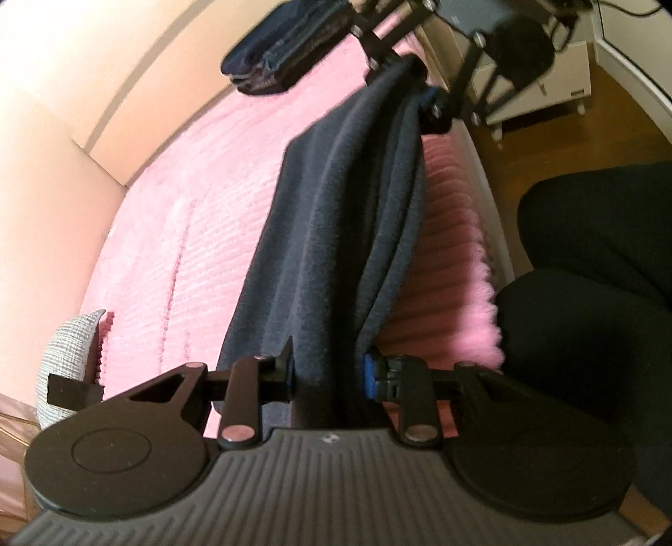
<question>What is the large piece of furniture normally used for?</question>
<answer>It is normally used for sleeping or resting on.</answer>
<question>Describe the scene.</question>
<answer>A gripper in the foreground holds a dark grey-blue cloth over a bed with a fluffy pink cover. Another mechanical gripper holds the cloth higher up, and folded dark fabric lies near the top. A person's dark-clothed legs are at the right, with a white cabinet and brown floor behind.</answer>
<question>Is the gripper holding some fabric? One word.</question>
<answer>Yes</answer>
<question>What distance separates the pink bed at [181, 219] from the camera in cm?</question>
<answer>Roughly 63.5 cm.</answer>
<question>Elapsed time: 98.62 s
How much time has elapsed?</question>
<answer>98.62 s</answer>
